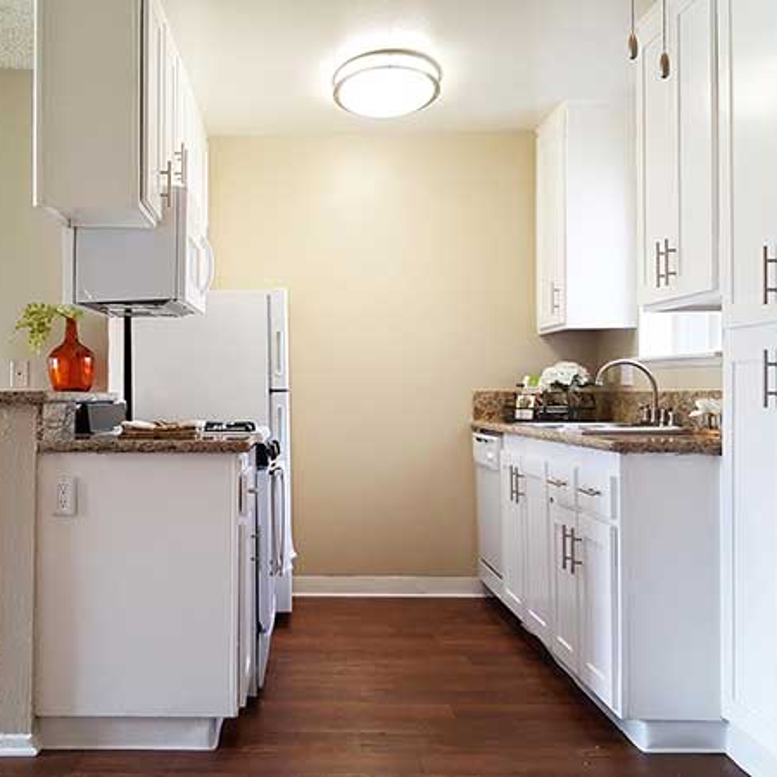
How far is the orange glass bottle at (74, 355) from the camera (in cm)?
338.9
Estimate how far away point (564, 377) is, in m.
4.33
